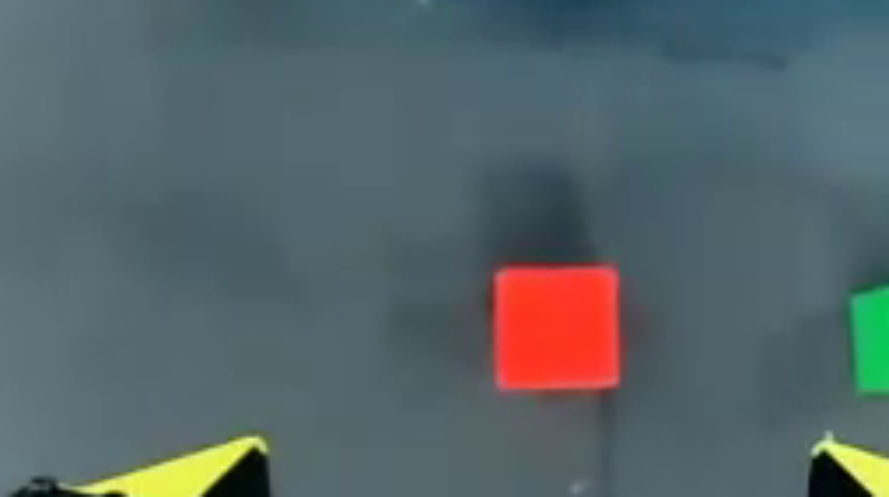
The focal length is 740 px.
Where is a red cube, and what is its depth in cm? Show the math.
Position in the image: (551, 320)
Edges: (556, 267), (556, 390)
Size in the image = 390 - 267 = 123 px
Physical size ~ 3.1 cm
Distance from the camera = focal length * physical size / size in the image = 740 * 3.1 / 123 = 18.7 cm
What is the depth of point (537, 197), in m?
0.218
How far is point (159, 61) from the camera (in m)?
0.226
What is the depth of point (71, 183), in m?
0.214
